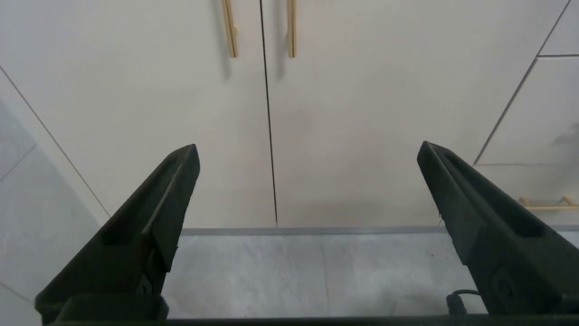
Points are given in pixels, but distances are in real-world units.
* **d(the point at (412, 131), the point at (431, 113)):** 4.3 cm
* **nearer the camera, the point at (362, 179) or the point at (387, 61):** the point at (387, 61)
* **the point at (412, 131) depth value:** 52.4 cm
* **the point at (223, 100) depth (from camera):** 48.1 cm
